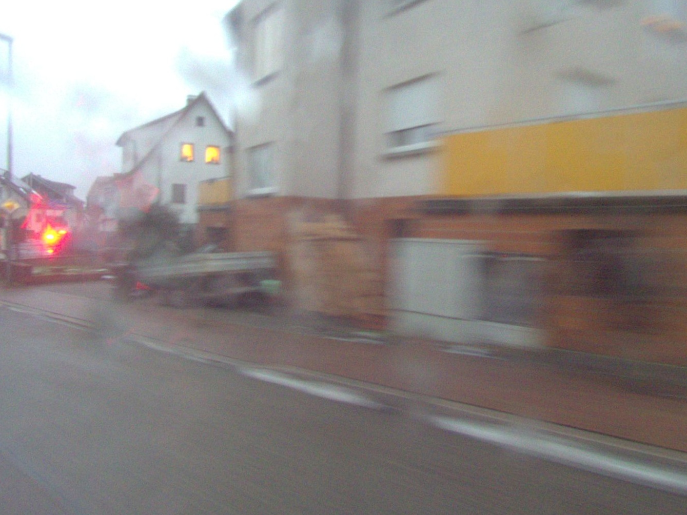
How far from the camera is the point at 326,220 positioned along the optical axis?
37.5 feet

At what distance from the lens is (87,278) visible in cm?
1794

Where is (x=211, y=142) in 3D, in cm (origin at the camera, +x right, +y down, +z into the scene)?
(-759, -640, 2910)

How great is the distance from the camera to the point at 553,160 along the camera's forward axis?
6.38 metres

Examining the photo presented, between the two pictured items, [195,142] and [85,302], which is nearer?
[85,302]

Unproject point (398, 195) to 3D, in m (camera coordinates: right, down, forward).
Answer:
(1.09, -1.20, 10.15)

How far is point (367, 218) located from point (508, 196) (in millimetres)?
4569

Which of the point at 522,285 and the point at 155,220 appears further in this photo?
the point at 155,220

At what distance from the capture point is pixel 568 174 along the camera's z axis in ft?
20.7

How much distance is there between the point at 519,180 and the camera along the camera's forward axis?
6708 mm

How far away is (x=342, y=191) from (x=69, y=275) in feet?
37.2

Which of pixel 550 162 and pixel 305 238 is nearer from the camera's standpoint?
pixel 550 162

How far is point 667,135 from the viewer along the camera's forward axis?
562cm

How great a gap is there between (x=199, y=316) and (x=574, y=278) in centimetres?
693

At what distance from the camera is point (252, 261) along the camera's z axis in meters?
10.8

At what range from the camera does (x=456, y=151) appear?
23.9ft

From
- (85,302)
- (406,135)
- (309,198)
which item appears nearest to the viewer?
(406,135)

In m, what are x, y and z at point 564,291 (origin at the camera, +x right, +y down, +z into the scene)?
(2.67, 0.39, 6.28)

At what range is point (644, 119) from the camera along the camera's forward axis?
5.73m

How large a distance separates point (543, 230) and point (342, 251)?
4.71 m

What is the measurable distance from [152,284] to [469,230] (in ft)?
27.4

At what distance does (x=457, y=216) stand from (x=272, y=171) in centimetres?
554

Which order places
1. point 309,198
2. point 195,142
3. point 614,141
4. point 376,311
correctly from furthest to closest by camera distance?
point 195,142
point 309,198
point 376,311
point 614,141
